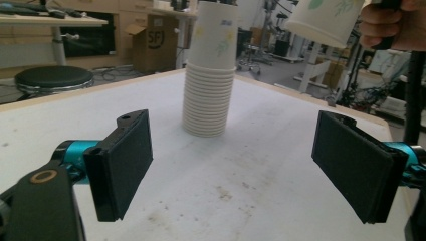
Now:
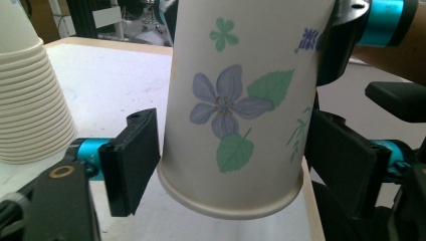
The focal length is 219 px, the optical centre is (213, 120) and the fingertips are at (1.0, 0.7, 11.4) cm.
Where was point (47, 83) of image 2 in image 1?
[225, 93]
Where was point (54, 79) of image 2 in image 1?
[229, 92]
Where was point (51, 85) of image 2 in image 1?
[227, 95]
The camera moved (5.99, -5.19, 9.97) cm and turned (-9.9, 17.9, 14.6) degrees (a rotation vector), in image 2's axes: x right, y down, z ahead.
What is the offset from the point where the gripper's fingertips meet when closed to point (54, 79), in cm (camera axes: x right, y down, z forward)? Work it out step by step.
Match in image 1: (229, 92)
Lens distortion: small
With the camera's turn undone = (229, 92) rotated by (9.9, -17.9, -14.6) degrees = (146, 57)
Parallax in x = 146 − 54 = 92 px
Pixels from centre = 146 − 213 = -67 px
Depth = (focal length × move right − pixels from centre × move ahead) ÷ parallax = (219 × 5.99 − (-67) × 9.97) ÷ 92 = (1311.81 − (-667.99)) ÷ 92 = 1979.8 ÷ 92 = 21.5 cm
Right of the camera = (x − centre x) × depth ÷ focal length = (54 − 213) × 21.5 ÷ 219 = -15.6 cm
Down from the camera = (y − centre y) × depth ÷ focal length = (79 − 120) × 21.5 ÷ 219 = -4.0 cm
From the fingertips = (right, down, depth) − fingertips = (-15.6, -4.0, 21.5) − (1.0, 0.7, 11.4) = (-16.6, -4.7, 10.1) cm
Between the fingers? no
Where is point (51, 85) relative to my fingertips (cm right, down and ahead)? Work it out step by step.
Match in image 1: (227, 95)
Lens distortion: small
With the camera's turn undone = (227, 95) rotated by (9.9, -17.9, -14.6) degrees = (145, 60)
Parallax in x = 145 − 51 = 94 px
Pixels from centre = 145 − 213 = -68 px
Depth = (focal length × move right − pixels from centre × move ahead) ÷ parallax = (219 × 5.99 − (-68) × 9.97) ÷ 94 = (1311.81 − (-677.96)) ÷ 94 = 1989.77 ÷ 94 = 21.2 cm
Right of the camera = (x − centre x) × depth ÷ focal length = (51 − 213) × 21.2 ÷ 219 = -15.7 cm
Down from the camera = (y − centre y) × depth ÷ focal length = (85 − 120) × 21.2 ÷ 219 = -3.4 cm
From the fingertips = (right, down, depth) − fingertips = (-15.7, -3.4, 21.2) − (1.0, 0.7, 11.4) = (-16.7, -4.1, 9.8) cm
Between the fingers? no
